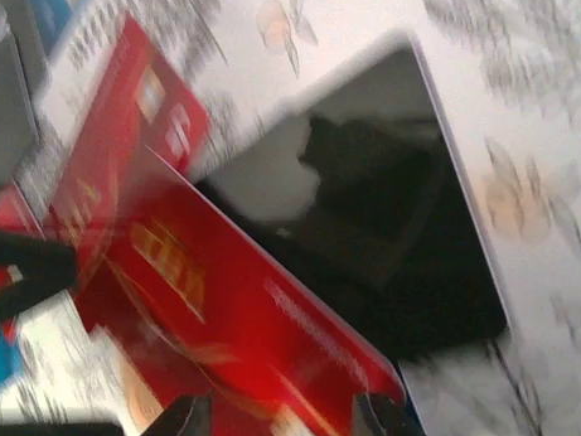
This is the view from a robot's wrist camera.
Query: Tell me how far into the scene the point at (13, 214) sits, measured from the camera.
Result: 8.3 in
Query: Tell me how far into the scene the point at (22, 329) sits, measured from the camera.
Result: 8.1 in
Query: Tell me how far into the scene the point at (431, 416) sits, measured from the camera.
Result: 3.6 in
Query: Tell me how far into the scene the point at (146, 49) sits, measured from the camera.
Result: 5.9 in
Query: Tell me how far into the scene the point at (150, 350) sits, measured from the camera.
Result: 5.7 in
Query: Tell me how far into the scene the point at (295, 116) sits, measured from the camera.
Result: 4.4 in
